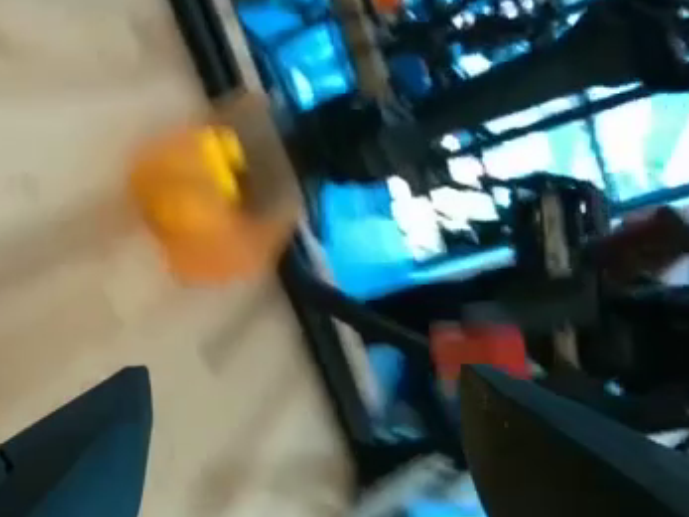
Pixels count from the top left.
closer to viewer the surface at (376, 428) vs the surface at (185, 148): the surface at (185, 148)
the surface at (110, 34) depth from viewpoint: 511 mm
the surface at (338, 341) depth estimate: 767 mm
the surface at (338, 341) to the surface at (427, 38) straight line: 1562 mm
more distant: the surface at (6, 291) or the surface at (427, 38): the surface at (427, 38)
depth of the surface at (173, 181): 470 mm
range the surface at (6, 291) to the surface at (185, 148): 179 mm
